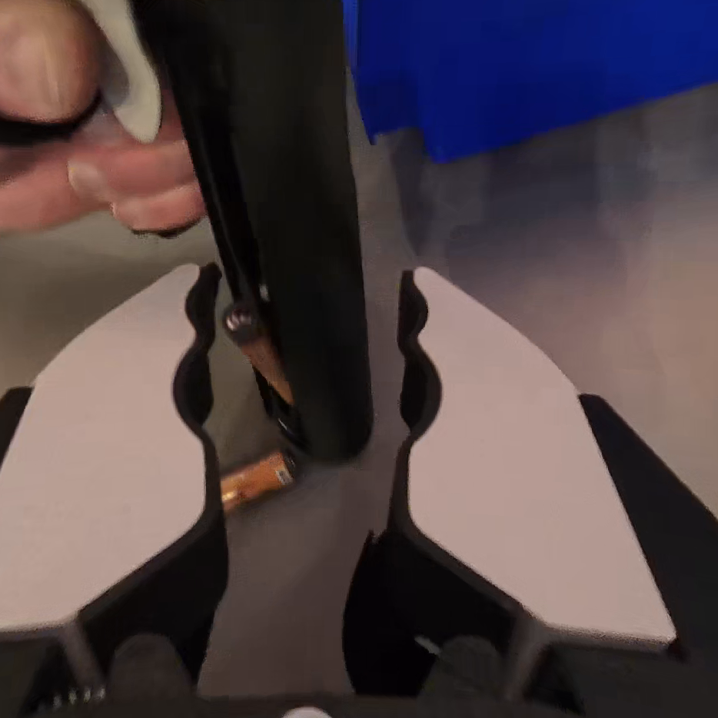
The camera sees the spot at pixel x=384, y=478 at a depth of 184 mm.
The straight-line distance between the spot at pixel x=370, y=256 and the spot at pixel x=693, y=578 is 161 mm.
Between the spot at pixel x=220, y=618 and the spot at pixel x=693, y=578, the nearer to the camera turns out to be the spot at pixel x=693, y=578.
